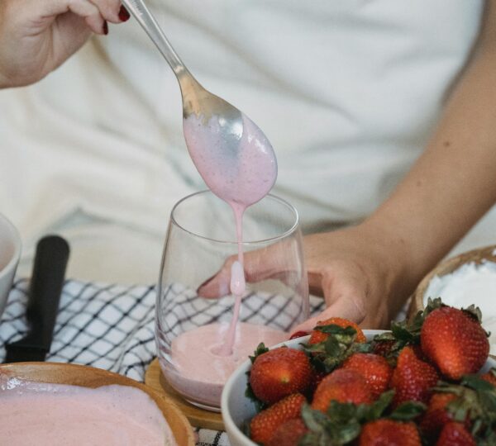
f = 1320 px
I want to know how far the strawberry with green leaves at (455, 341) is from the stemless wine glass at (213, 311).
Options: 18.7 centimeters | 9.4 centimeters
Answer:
18.7 centimeters
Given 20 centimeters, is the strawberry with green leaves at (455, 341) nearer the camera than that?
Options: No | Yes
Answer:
No
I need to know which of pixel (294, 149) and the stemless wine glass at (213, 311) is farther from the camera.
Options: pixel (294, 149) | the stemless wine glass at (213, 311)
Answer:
pixel (294, 149)
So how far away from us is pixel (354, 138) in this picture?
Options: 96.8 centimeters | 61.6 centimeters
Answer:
96.8 centimeters
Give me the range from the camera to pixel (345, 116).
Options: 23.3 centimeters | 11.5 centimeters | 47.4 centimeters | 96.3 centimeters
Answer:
96.3 centimeters
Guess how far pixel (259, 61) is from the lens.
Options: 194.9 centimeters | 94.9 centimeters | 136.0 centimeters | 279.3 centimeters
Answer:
94.9 centimeters
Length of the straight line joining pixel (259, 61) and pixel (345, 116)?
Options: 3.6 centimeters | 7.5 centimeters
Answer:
7.5 centimeters
